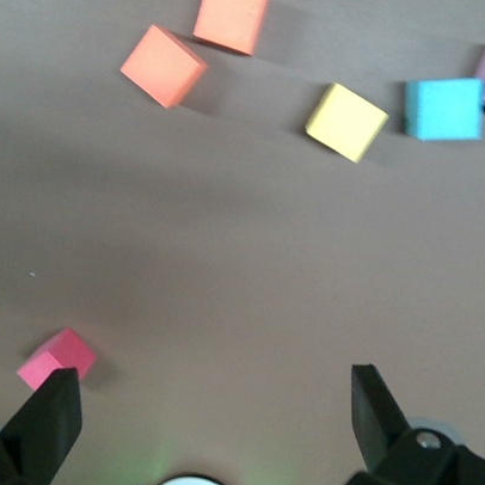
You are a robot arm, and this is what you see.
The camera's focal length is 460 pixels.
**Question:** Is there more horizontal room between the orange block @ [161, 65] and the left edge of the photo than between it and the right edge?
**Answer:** no

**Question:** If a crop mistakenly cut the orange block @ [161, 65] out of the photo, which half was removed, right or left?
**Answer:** left

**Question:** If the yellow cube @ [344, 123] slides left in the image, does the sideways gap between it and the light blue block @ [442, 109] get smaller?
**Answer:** no

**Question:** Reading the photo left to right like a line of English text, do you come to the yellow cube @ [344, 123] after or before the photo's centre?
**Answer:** after

